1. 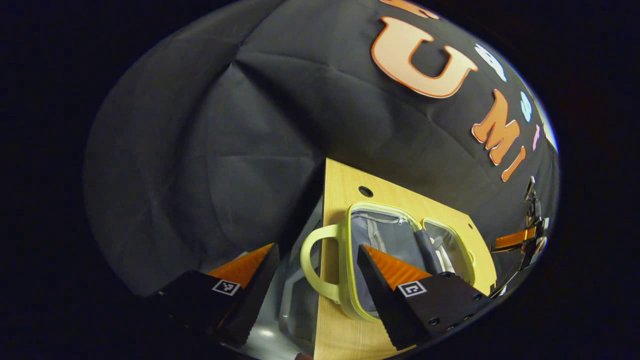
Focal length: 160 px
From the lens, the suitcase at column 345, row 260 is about 0.199 meters away.
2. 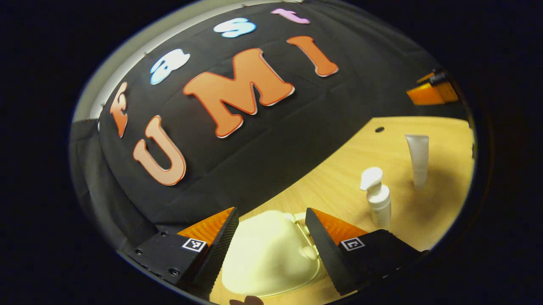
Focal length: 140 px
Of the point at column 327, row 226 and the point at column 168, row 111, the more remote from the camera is the point at column 168, row 111.
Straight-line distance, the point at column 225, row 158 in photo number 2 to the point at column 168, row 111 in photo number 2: 0.403 meters.
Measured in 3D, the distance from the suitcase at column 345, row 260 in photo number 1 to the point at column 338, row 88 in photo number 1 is 0.463 meters.
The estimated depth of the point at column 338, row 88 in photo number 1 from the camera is 0.376 meters.
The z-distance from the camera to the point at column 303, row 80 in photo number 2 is 0.569 meters.
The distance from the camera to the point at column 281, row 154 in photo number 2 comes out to 0.622 meters.
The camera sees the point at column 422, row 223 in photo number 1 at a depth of 0.381 meters.
